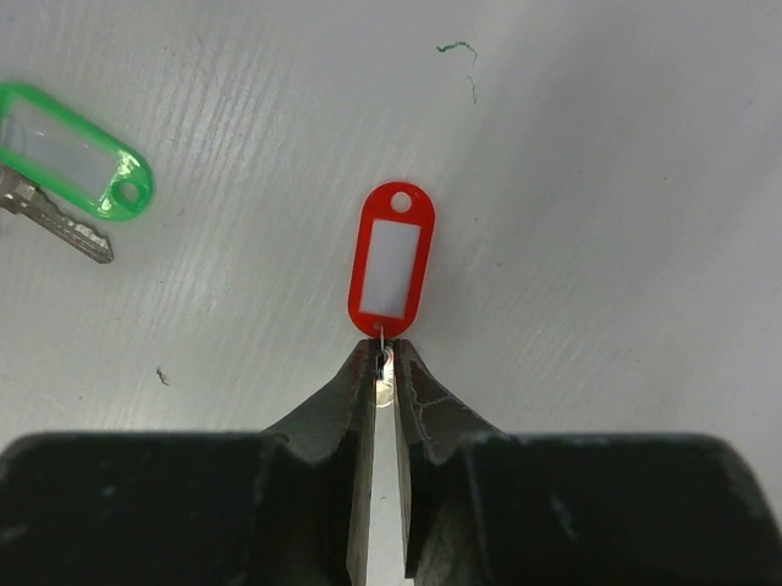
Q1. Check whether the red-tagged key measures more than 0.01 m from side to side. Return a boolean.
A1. True

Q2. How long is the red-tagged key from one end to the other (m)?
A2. It comes to about 0.049 m.

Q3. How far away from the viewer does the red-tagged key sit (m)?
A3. 0.142 m, roughly.

